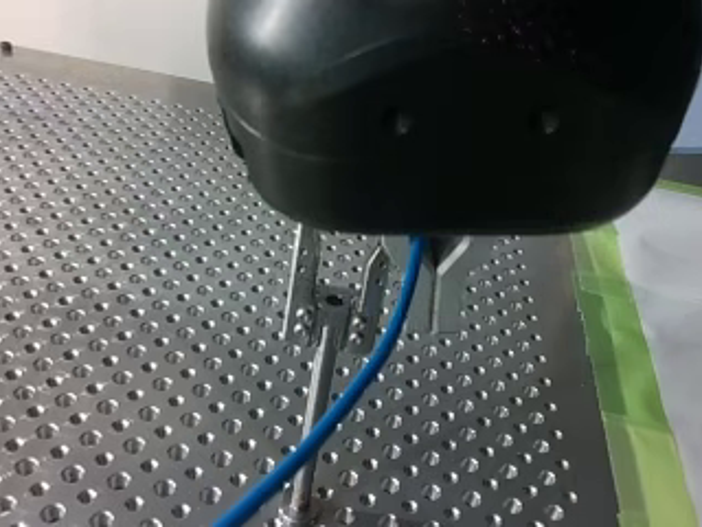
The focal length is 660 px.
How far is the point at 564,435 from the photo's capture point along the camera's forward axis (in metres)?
0.355

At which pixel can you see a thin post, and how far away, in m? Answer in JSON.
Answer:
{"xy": [314, 385], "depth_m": 0.248}

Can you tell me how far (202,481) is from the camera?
0.985ft

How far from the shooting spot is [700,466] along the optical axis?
0.354 meters

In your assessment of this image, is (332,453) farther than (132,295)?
No

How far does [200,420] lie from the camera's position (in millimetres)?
329

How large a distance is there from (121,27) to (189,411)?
2.908 feet

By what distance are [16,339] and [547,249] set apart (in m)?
0.365

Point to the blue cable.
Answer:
[349, 400]

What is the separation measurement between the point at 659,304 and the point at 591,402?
5.54 inches

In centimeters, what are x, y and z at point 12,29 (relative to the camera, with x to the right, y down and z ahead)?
(-50.3, -34.7, 103.0)

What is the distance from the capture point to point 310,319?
22.6 cm

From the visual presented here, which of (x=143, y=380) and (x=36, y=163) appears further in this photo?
(x=36, y=163)

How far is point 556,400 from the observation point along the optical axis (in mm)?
375

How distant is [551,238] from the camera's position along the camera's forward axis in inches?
20.77

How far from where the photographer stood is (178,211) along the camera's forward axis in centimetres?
47.8

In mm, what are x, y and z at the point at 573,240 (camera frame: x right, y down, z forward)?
(179, -19, 530)

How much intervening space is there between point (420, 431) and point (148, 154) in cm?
32.3
